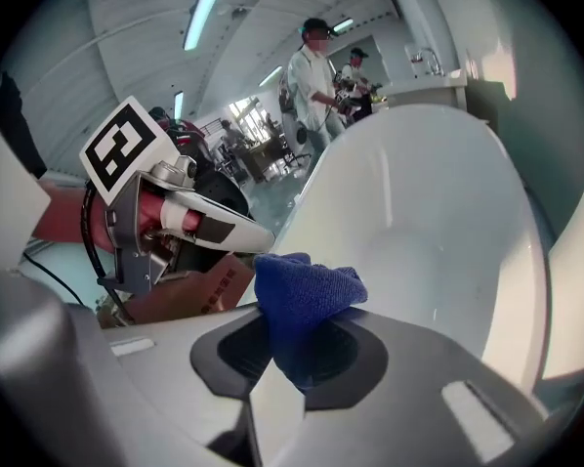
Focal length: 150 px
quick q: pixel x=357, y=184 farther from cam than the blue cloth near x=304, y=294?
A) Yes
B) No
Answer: A) Yes
